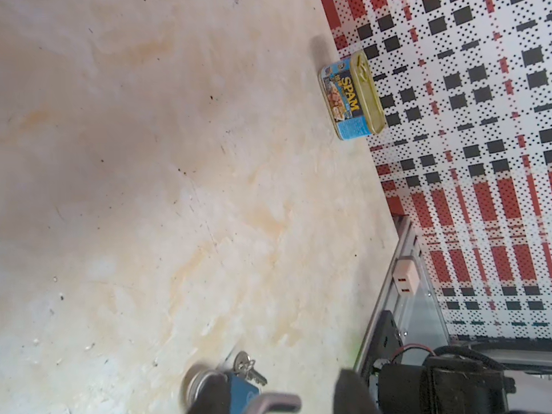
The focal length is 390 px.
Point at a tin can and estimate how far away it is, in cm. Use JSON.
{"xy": [348, 84], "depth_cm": 47.8}
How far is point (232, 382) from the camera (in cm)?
27.6
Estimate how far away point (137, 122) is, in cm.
26.1
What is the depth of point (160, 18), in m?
0.293
